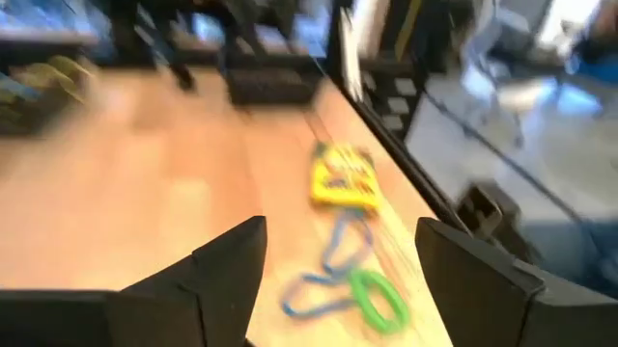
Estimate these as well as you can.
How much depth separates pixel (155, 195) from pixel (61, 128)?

about 6.1 cm

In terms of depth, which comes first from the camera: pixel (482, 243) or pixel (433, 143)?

pixel (482, 243)

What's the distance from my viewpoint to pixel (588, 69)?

about 276.5 cm

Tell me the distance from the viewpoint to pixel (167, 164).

about 34.2 cm

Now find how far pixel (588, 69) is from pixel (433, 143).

about 188.4 cm

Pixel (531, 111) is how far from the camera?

about 283.6 cm

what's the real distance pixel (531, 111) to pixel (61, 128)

about 342.4 cm

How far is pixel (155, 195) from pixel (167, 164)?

about 4.9 cm

